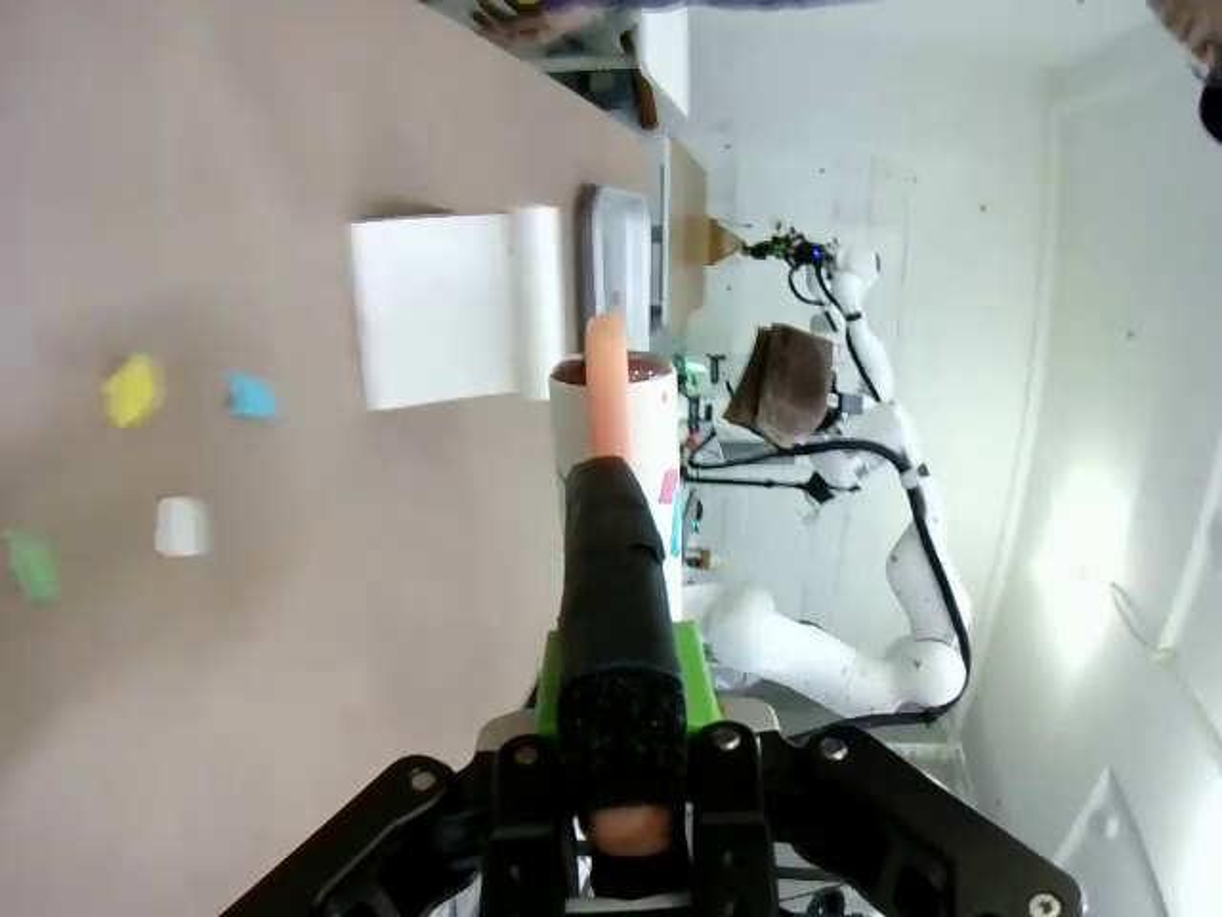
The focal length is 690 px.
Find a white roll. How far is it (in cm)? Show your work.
Position in the image: (537, 239)
Opposite edges: (534, 205), (542, 398)
Apparent size = √((542 − 534)² + (398 − 205)²) = 193 px
Real size ≈ 10.8 cm
Distance = focal length × real size ÷ apparent size = 690 × 10.8 ÷ 193 = 38.6 cm
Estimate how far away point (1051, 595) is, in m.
3.197
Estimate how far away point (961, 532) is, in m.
3.994
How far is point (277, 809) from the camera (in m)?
0.287
